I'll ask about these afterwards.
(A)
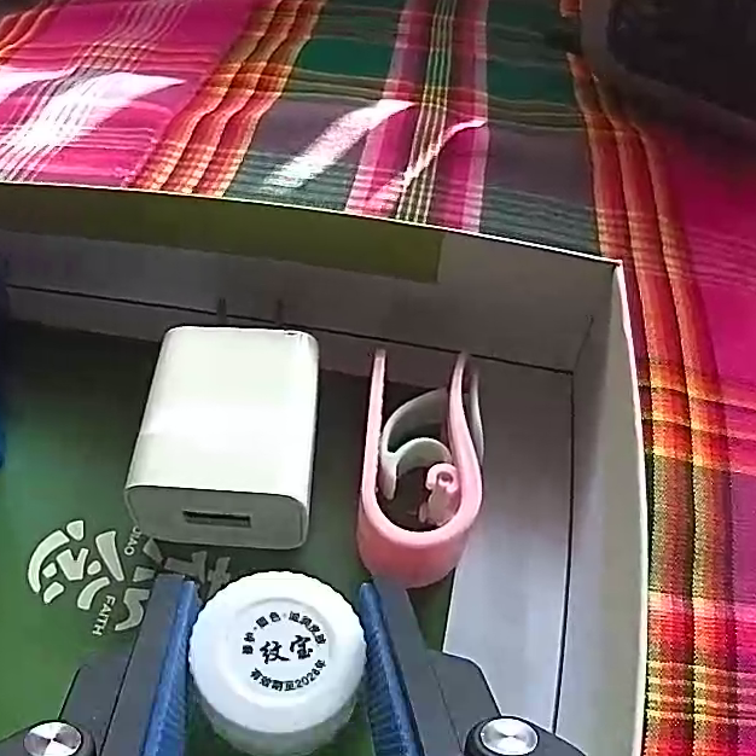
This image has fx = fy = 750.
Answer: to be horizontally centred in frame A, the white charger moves right.
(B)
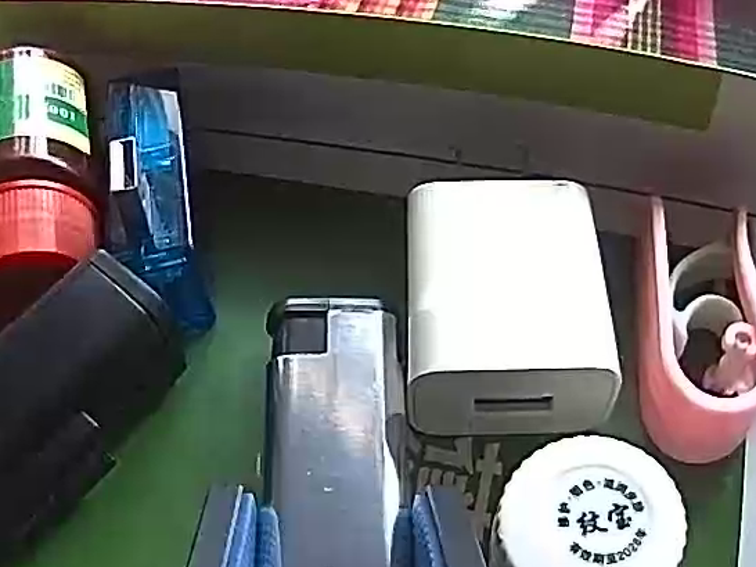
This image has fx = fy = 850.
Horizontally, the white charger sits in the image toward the right.
